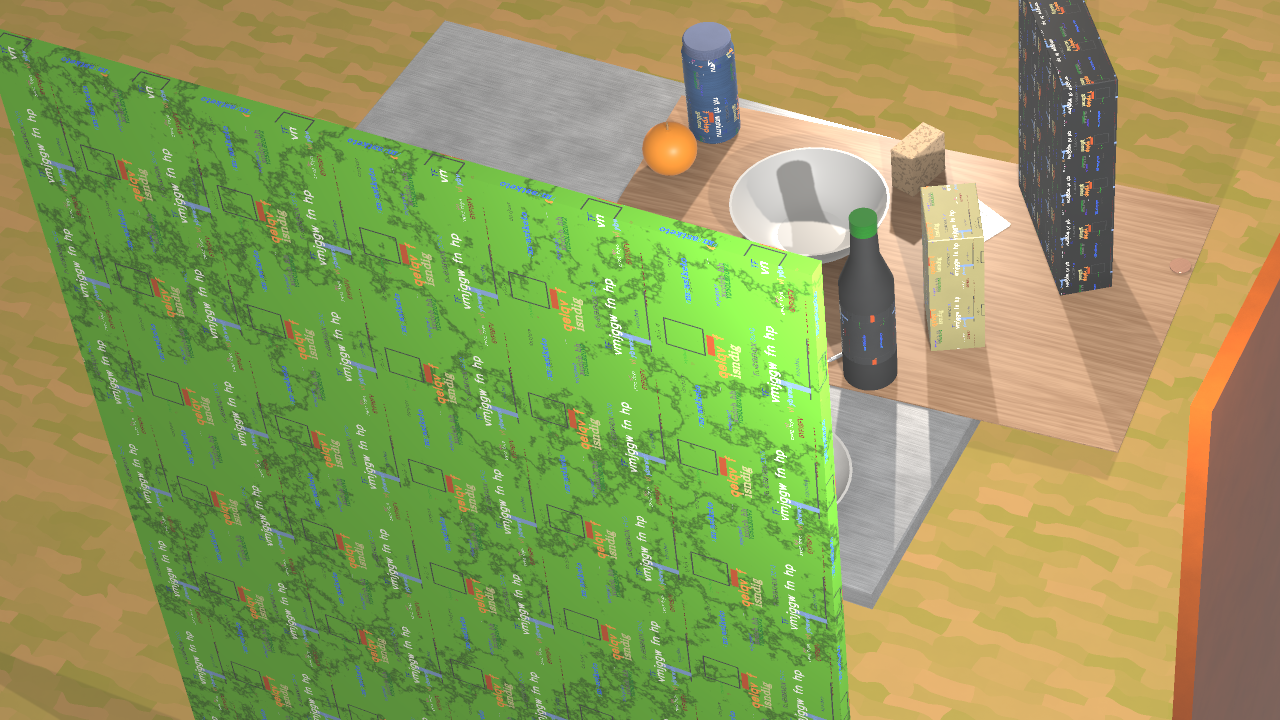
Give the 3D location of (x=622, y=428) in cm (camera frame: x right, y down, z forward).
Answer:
(-1.7, 6.7, 295.6)

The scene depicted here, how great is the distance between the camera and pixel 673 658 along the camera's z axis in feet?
10.465

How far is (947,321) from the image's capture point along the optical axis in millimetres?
3330

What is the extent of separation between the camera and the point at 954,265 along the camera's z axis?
3270mm

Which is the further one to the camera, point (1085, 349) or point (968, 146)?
point (968, 146)

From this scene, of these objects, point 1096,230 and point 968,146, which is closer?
point 1096,230

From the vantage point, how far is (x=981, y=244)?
10.659ft

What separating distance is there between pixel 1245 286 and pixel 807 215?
1153 mm

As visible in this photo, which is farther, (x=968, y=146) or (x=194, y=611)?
(x=968, y=146)

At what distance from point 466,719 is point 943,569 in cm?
89.7

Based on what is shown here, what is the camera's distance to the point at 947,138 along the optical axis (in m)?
4.736

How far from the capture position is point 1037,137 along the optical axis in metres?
3.374

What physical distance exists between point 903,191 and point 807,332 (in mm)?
853

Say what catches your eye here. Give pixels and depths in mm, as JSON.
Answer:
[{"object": "jar", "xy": [710, 82], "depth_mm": 3563}]

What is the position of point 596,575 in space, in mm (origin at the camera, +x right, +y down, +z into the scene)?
(-45, 224, 3151)

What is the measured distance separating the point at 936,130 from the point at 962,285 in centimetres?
30.5

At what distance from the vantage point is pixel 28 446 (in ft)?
14.568

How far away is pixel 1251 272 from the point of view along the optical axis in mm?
4469
